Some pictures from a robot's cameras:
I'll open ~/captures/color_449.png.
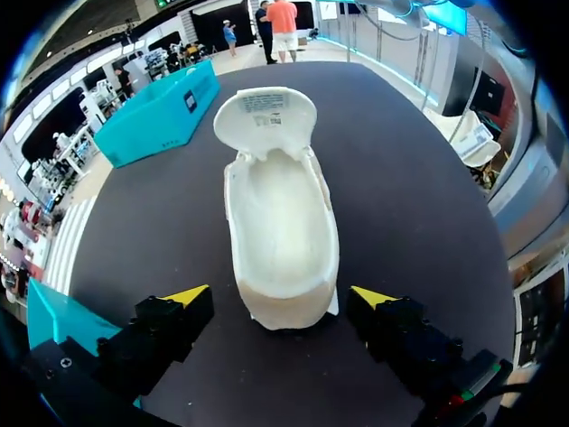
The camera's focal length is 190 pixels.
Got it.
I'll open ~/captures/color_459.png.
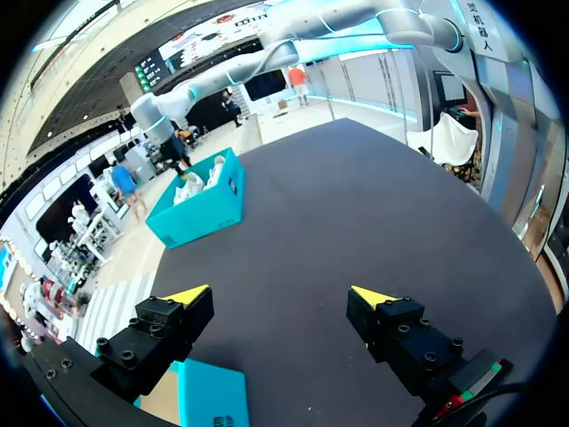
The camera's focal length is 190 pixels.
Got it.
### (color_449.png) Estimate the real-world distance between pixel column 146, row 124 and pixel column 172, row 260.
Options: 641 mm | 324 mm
324 mm

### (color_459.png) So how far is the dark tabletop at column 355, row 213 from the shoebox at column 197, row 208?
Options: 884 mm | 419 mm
419 mm

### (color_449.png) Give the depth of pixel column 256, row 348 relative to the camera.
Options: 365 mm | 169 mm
169 mm

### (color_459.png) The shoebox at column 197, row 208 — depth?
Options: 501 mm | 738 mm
501 mm

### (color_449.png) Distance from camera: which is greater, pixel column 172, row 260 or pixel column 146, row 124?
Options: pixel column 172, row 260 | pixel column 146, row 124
pixel column 146, row 124

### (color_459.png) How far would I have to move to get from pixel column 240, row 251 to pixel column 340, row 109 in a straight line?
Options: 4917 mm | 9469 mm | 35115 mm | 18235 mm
4917 mm

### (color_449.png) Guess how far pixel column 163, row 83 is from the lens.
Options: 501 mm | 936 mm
501 mm

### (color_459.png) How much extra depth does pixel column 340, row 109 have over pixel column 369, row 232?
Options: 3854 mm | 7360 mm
3854 mm

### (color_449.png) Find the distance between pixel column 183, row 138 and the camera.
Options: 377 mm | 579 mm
377 mm

